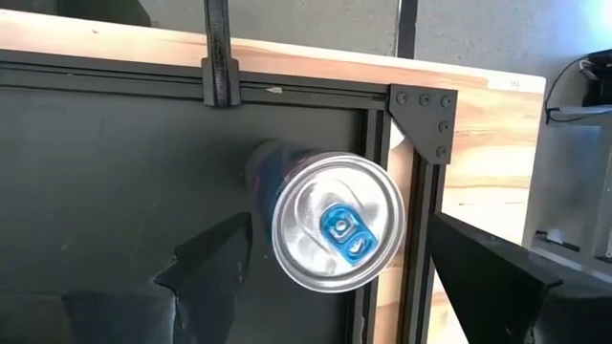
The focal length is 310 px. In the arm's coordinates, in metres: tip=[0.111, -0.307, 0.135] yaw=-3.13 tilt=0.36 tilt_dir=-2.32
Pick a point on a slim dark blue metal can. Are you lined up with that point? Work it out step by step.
Slim dark blue metal can: at (329, 222)
Where the gripper would land: (339, 225)
Error right in the image ≈ -0.004 m
Error up in the image ≈ 0.001 m
Image right, in the arm's axes = (cos(yaw), sin(yaw)) = (cos(-3.13), sin(-3.13)) = (-1.000, -0.012)
Image up, in the arm's axes = (-sin(yaw), cos(yaw)) = (0.012, -1.000)
Move = error right × image right + error up × image up = -0.004 × (-1.000, -0.012) + 0.001 × (0.012, -1.000) = (0.004, -0.001) m
Goal = tip + move = (0.111, -0.307) + (0.004, -0.001) = (0.115, -0.308) m
Length of the move = √(0.004² + (-0.001)²) = 0.004 m
Lined up (within 0.02 m)? 0.004 < 0.02, so yes
